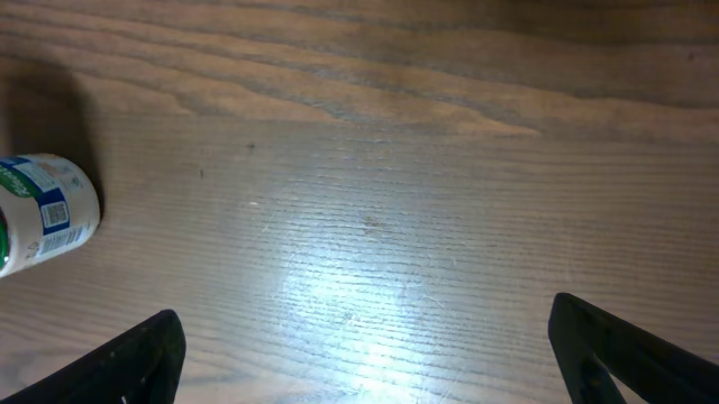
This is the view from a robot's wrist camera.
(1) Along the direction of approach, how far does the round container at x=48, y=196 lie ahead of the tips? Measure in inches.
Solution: about 4.6 inches
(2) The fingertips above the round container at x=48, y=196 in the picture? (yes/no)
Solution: no
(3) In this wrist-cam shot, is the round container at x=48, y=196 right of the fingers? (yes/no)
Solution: no
